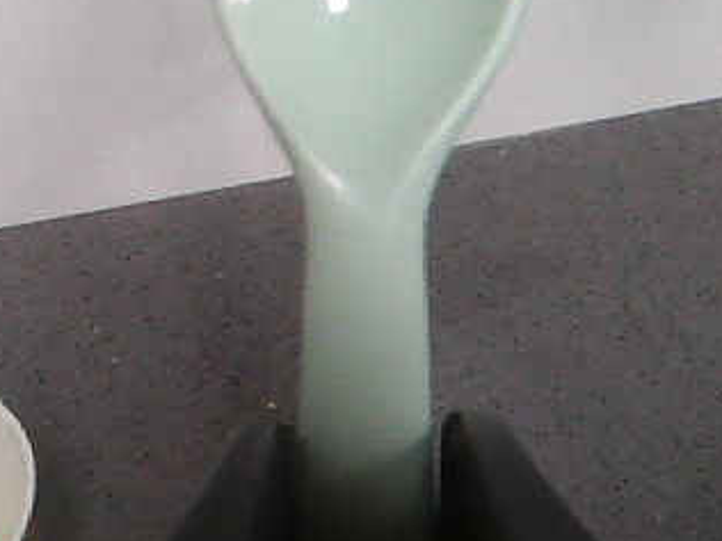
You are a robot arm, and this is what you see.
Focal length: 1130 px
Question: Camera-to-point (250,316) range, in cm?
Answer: 54 centimeters

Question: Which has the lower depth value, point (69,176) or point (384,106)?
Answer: point (384,106)

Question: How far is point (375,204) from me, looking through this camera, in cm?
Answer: 12 centimeters

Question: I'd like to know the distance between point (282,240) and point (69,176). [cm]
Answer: 11 centimeters

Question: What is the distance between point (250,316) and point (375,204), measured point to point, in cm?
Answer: 43 centimeters

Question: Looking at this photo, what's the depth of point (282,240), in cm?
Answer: 58 centimeters

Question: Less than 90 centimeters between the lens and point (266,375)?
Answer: yes

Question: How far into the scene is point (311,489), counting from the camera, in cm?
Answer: 10 centimeters

